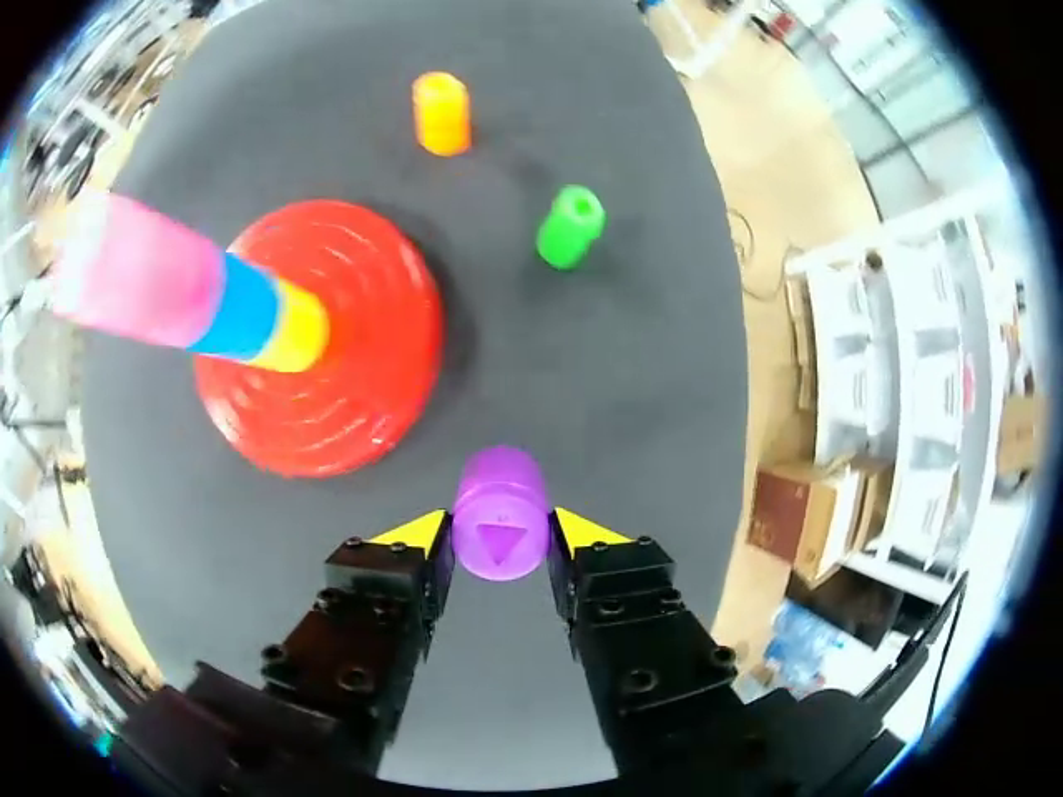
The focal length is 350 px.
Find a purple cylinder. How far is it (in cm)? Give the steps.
Location: (500, 505)
Edges: (452, 513), (547, 513)
Apparent span = 547 − 452 = 95 px
Real span ≈ 3.0 cm
Depth = focal length × real span / apparent span = 350 × 3.0 / 95 = 11.1 cm
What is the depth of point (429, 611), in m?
0.08
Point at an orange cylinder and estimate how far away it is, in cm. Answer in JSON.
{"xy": [440, 95], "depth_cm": 15.0}
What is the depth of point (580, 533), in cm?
9.7
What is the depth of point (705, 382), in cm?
22.3
